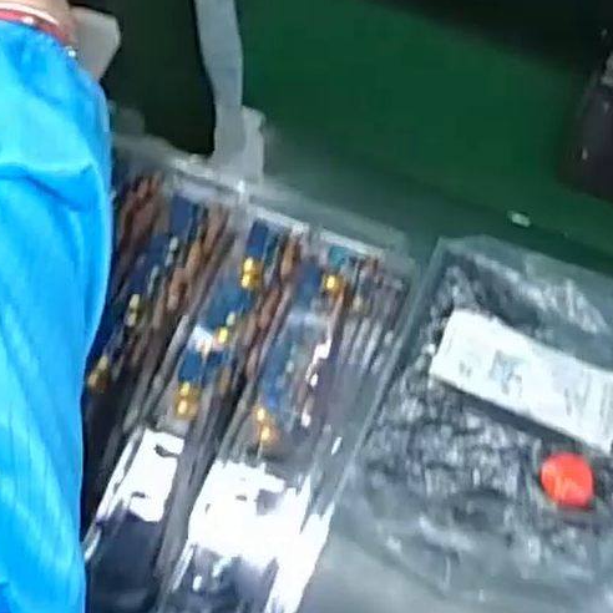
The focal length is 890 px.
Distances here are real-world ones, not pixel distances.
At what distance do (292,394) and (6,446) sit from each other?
0.598 ft

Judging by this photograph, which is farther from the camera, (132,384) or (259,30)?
(259,30)

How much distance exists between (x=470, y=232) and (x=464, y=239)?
2.4 cm

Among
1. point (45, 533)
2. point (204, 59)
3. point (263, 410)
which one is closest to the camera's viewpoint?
point (45, 533)

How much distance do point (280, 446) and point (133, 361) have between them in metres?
0.083

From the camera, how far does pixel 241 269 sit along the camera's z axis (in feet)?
1.519

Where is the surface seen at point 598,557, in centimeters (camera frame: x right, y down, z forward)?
(14.3, 12.1, 45.2)

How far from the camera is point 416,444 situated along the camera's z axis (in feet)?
1.523

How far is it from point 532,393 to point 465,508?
0.067 meters

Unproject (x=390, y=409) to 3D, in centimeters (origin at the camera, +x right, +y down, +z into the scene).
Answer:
(4.4, 5.2, 46.7)

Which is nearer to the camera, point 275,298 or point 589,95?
point 275,298

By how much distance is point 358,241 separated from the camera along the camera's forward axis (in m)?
0.472

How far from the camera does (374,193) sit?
52.1cm

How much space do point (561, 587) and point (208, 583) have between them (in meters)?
0.169

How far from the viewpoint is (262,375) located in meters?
0.452

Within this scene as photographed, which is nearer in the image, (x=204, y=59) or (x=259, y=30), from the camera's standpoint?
(x=204, y=59)

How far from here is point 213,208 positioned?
0.473 m

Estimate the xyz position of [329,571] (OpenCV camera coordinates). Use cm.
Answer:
(1.2, 12.6, 45.1)

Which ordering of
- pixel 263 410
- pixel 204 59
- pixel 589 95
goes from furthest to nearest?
1. pixel 589 95
2. pixel 263 410
3. pixel 204 59

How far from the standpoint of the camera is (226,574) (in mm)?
423

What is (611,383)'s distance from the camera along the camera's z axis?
0.468 m

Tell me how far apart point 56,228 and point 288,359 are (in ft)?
0.471

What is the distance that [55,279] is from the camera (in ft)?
1.171
